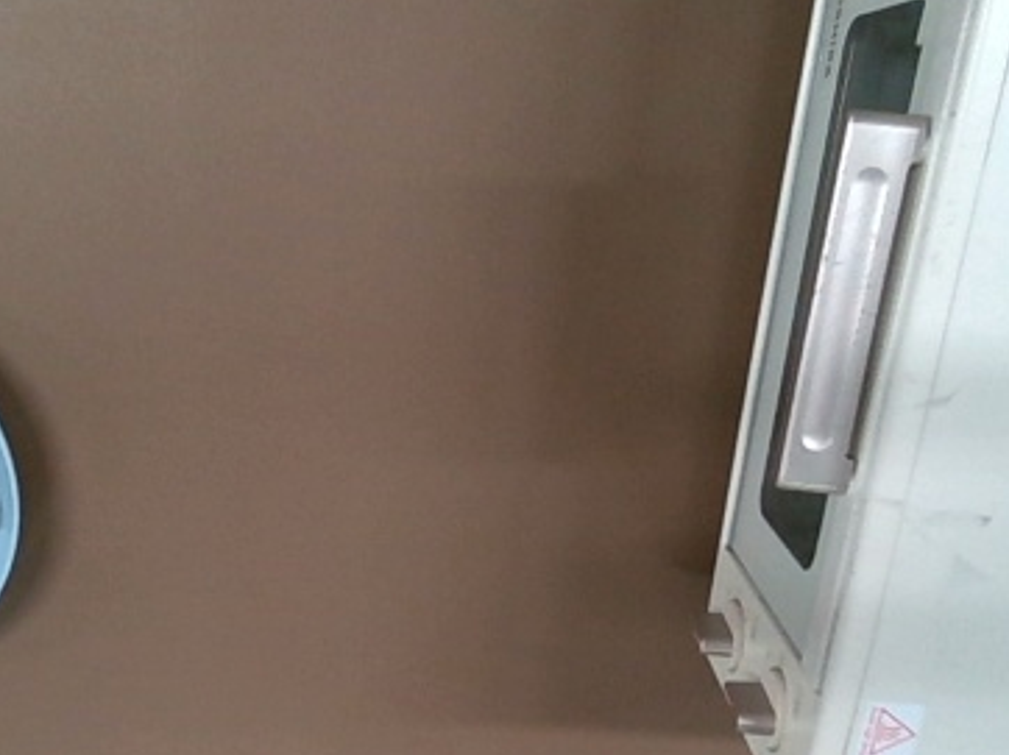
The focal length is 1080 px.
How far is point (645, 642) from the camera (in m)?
0.63
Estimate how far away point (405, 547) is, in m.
0.61
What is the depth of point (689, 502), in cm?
60.2
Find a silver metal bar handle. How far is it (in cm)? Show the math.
Pixel: (884, 143)
Edges: (806, 489), (888, 116)
Span in the image = sqrt((888 - 806)^2 + (489 - 116)^2) = 382 px
Actual span: about 13.1 cm
Distance from the camera = focal length * actual span / span in the image = 1080 * 13.1 / 382 = 37.0 cm
